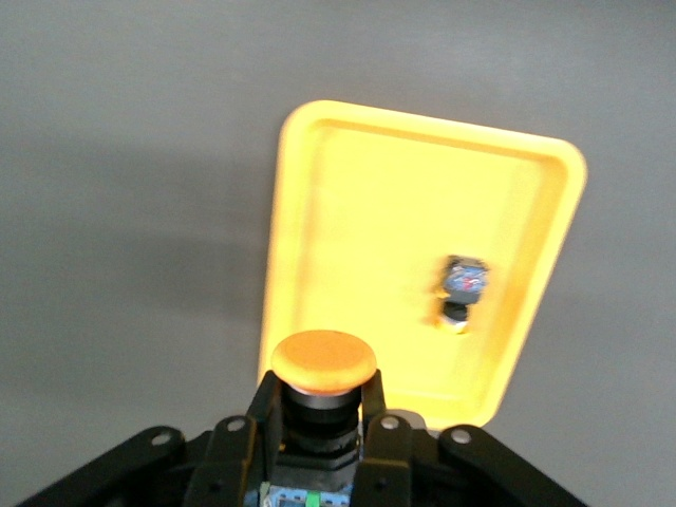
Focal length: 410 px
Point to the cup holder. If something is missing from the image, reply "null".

null

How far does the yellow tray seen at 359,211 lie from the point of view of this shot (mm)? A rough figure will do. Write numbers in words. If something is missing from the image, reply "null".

three hundred ninety-five millimetres

